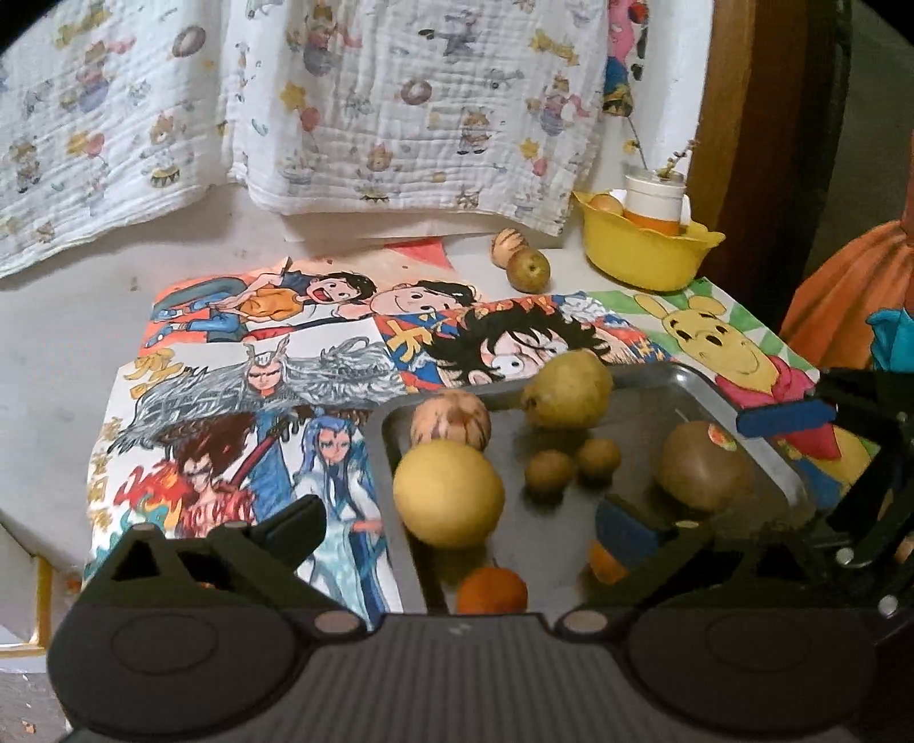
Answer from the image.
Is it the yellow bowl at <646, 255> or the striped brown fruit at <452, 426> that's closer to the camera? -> The striped brown fruit sits closer.
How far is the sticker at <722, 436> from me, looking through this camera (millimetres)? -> I'd say 232 millimetres.
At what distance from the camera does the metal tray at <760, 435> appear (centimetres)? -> Looks like 19 centimetres.
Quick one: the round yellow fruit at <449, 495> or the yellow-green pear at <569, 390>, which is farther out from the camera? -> My answer is the yellow-green pear.
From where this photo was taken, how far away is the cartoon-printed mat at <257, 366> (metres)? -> The camera is 0.33 metres from the cartoon-printed mat at <257, 366>.
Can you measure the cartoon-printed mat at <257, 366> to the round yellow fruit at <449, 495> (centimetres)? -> 23 centimetres or so.
